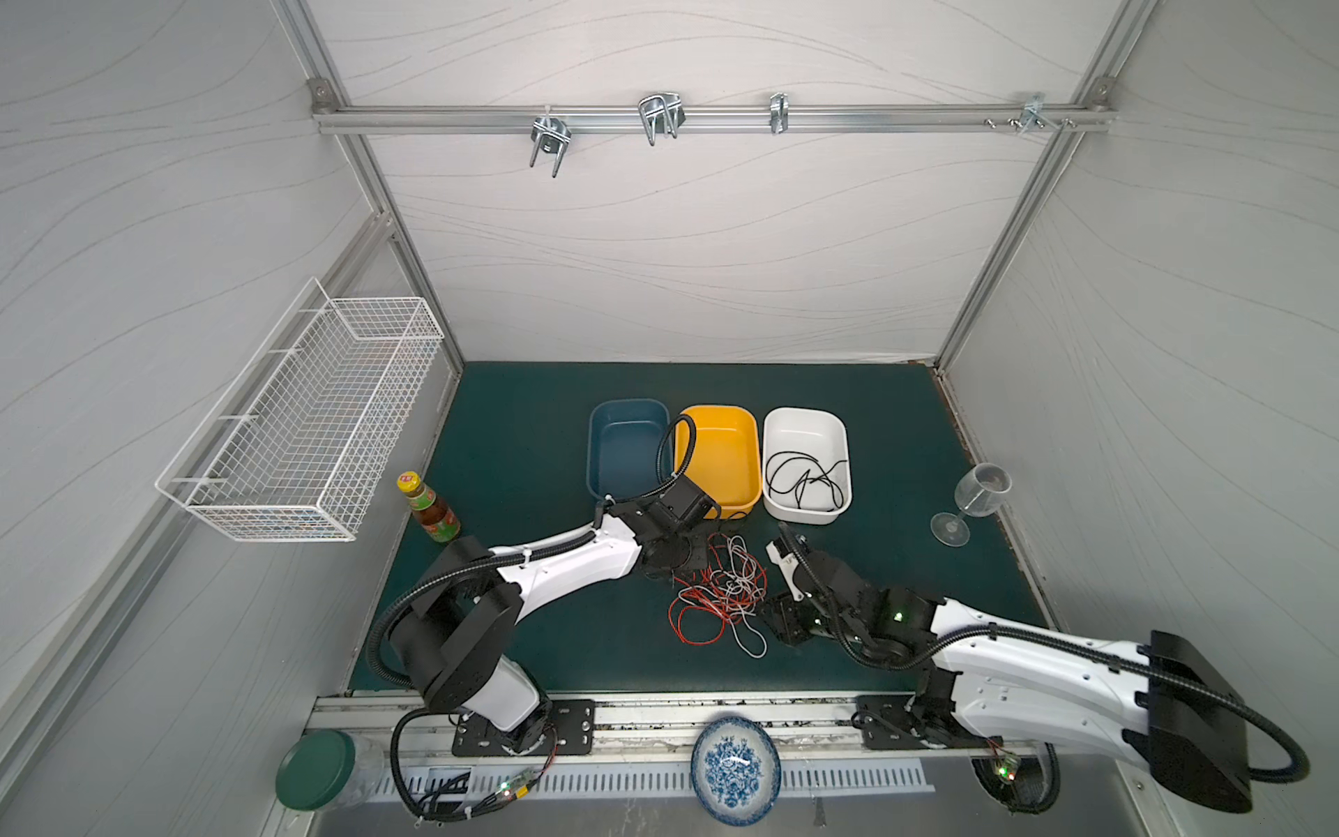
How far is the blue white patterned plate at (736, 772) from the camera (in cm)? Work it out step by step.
Endpoints: (690, 772), (781, 772)
Real span ≈ 12.2 cm
Span in the image = 781 - 690 = 91 px
Focal length ≈ 510 px
Distance = focal length × real span / span in the image = 510 × 12.2 / 91 = 68.4 cm
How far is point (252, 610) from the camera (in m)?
0.654
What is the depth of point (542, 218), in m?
0.970
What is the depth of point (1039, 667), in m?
0.491
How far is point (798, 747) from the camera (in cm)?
73.6
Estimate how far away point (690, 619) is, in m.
0.845
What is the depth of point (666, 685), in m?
0.792
